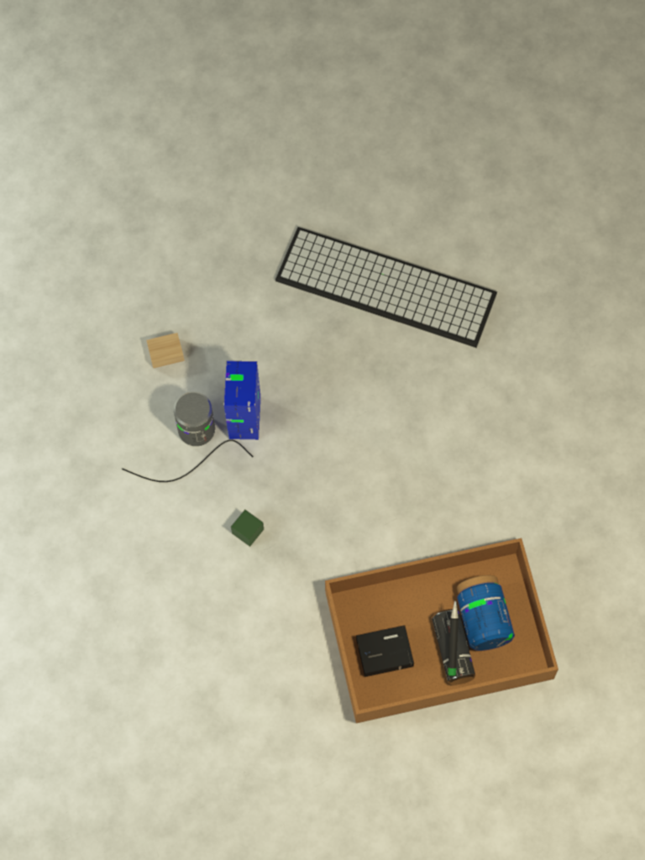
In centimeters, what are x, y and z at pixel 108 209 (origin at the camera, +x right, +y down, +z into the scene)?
(-44.5, -45.9, 373.4)

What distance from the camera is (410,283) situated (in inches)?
143.62

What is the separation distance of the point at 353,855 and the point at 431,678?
35.8 cm

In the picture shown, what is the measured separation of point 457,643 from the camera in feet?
10.791

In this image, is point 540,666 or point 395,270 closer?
point 540,666

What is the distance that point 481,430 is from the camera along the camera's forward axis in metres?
3.541

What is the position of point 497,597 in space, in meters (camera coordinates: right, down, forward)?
(0.325, 0.311, 3.328)

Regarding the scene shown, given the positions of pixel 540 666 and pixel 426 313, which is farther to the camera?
pixel 426 313

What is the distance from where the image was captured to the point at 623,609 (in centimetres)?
340.1

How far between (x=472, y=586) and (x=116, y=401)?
80.7 cm

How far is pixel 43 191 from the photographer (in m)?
3.752

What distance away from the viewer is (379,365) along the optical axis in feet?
11.795

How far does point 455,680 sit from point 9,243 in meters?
1.295

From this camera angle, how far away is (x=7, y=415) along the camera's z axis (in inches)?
140.22

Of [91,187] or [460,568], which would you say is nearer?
[460,568]

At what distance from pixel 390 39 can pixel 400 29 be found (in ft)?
0.112

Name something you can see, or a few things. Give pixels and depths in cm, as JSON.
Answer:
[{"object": "block", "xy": [165, 350], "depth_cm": 358.1}, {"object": "box", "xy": [242, 400], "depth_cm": 338.1}]

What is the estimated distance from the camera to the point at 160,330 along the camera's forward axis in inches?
142.86
